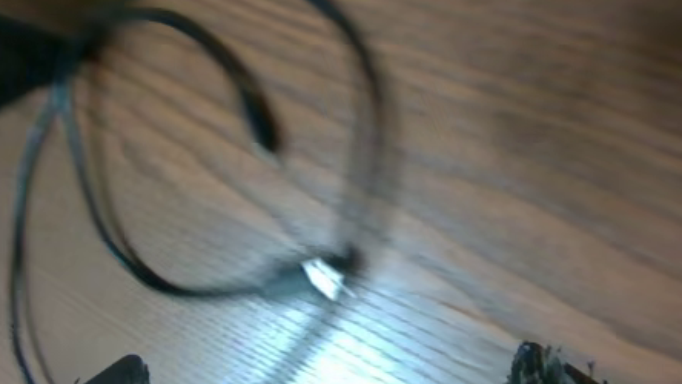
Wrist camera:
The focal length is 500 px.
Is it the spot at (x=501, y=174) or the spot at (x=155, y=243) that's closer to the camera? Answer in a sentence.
That would be the spot at (x=501, y=174).
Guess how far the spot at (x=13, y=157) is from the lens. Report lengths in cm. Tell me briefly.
Around 26.6 centimetres.
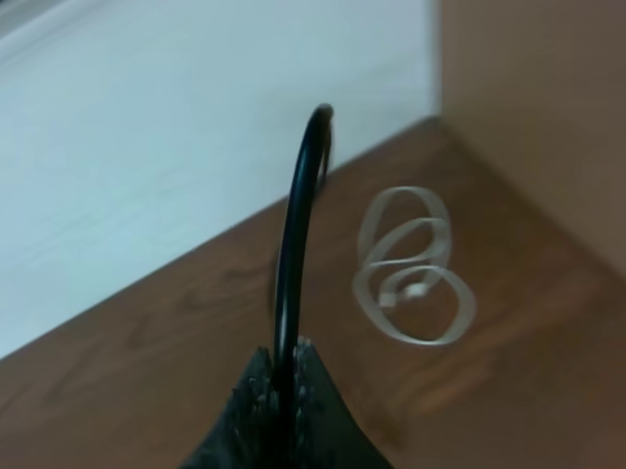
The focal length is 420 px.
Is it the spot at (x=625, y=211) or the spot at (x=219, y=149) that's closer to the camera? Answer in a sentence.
That would be the spot at (x=625, y=211).
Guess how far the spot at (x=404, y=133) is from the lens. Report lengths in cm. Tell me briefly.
Around 67.3 centimetres.
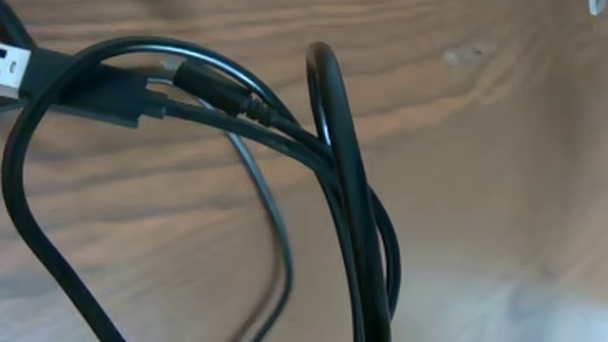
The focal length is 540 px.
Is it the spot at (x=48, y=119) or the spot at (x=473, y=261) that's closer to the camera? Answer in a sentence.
That would be the spot at (x=48, y=119).
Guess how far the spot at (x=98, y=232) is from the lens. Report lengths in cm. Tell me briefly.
Around 22.0 centimetres.
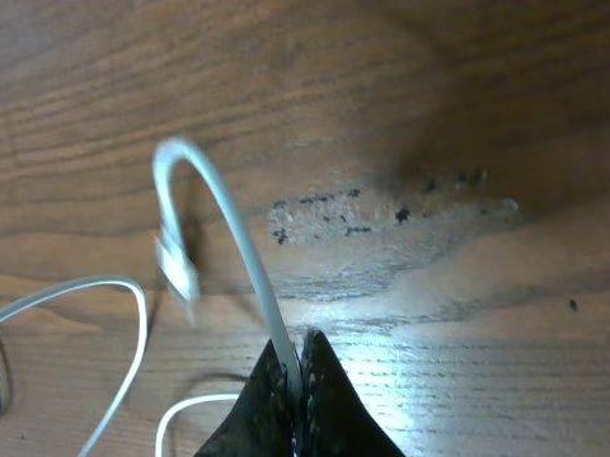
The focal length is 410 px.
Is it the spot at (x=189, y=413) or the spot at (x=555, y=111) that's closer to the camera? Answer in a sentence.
That would be the spot at (x=555, y=111).
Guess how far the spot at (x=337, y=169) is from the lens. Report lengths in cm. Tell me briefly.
Around 14.2 centimetres.
